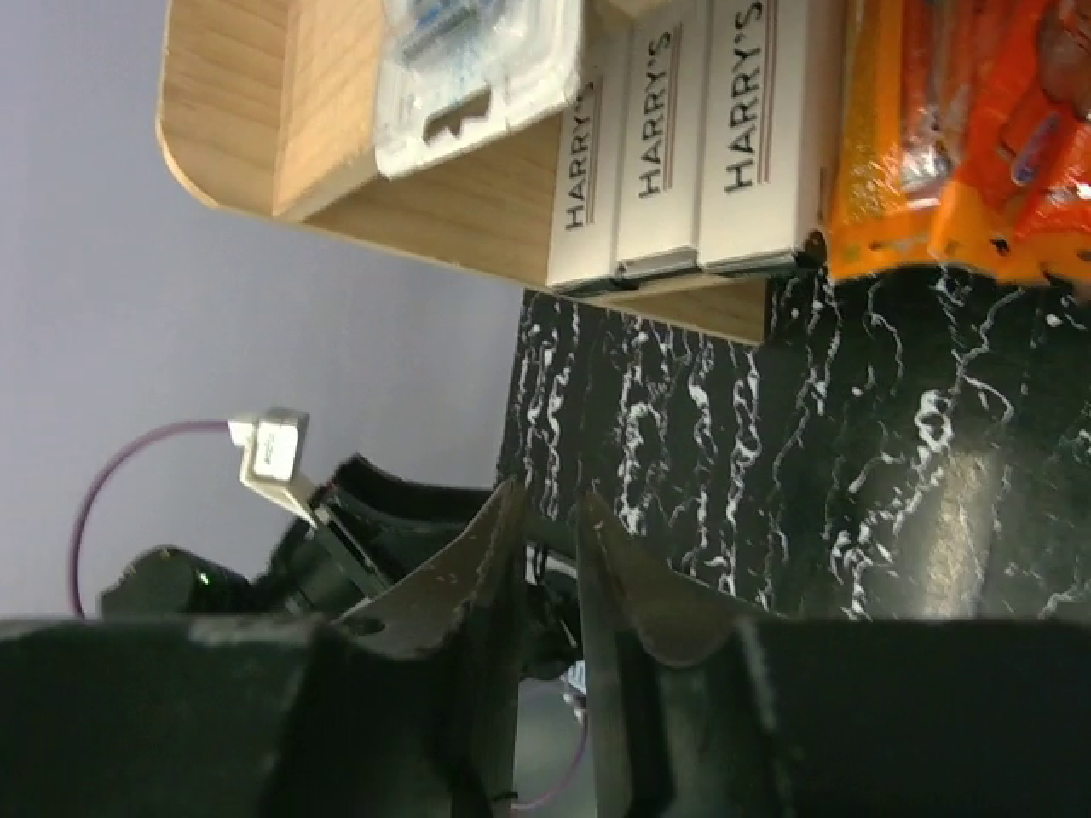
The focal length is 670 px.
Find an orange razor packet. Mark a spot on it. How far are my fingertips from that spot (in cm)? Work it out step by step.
Where the fingertips would meet: pixel (544, 503), depth ≈ 14.9 cm
Orange razor packet: pixel (892, 171), depth ≈ 28.8 cm
Ahead = object depth - fingertip depth = 28.8 - 14.9 = 13.9 cm
Right of the fingertips ≈ 15.0 cm
Down from the fingertips ≈ -12.6 cm
Total distance = sqrt(ahead^2 + right^2 + down^2) = sqrt(13.9^2 + 15.0^2 + (-12.6)^2) = 24.0 cm
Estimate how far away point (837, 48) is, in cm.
31.1
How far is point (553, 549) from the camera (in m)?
0.796
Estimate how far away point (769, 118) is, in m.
0.319
